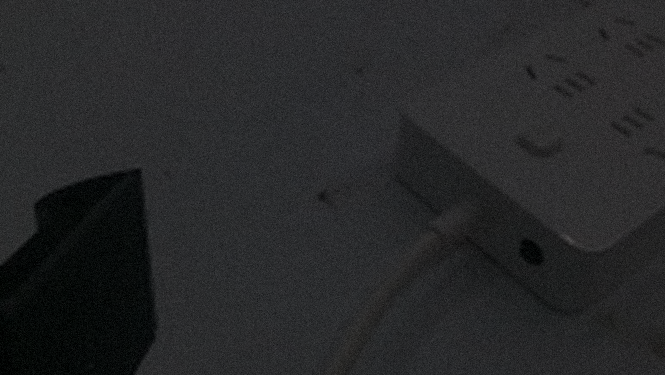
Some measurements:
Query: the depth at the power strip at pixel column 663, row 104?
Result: approx. 25.8 centimeters
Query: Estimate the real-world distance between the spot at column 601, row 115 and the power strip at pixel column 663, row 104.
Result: approx. 2.5 centimeters
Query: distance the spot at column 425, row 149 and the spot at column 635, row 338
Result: approx. 8.9 centimeters
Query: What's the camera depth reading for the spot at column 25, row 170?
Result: approx. 27.3 centimeters
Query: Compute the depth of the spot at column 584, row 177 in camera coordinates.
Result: approx. 23.1 centimeters
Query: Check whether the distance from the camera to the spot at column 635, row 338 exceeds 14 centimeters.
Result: yep
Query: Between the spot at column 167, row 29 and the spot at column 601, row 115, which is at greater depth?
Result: the spot at column 167, row 29
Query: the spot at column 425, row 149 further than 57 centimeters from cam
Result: nope
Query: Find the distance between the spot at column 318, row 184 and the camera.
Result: approx. 26.9 centimeters
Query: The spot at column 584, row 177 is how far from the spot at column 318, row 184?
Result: approx. 9.2 centimeters
